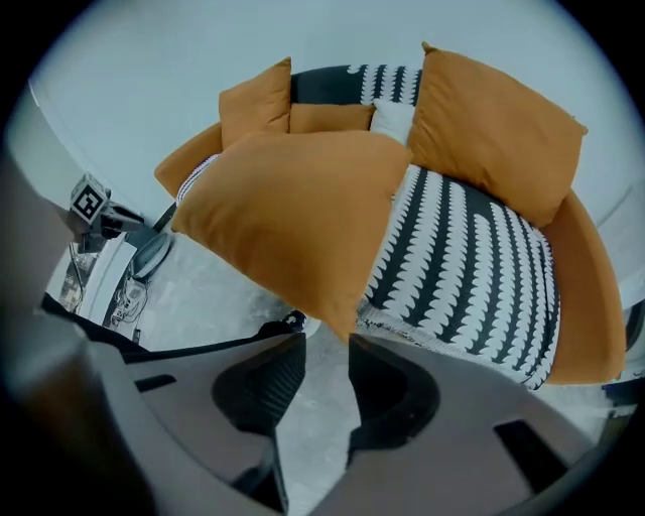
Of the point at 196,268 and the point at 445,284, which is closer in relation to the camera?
the point at 445,284

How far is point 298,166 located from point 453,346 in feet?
1.242

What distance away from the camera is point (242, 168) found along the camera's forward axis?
0.262 metres

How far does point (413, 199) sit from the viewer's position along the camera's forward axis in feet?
0.962

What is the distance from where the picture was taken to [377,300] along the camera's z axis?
230 millimetres

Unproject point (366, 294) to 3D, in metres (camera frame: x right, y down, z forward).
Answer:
(0.068, 0.059, 0.236)

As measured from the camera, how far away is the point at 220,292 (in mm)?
687

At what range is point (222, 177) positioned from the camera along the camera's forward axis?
26.9 centimetres

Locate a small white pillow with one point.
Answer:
[390,119]

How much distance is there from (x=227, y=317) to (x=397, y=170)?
826 millimetres

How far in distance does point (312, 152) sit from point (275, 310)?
58.5 cm

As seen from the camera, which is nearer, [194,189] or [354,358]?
[354,358]

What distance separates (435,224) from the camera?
0.256m

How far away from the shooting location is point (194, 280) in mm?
747

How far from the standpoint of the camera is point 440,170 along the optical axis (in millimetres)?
327

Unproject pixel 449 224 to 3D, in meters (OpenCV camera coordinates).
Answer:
(0.255, -0.069, 0.252)

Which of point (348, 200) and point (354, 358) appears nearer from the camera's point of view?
point (354, 358)

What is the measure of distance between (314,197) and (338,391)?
2.073ft
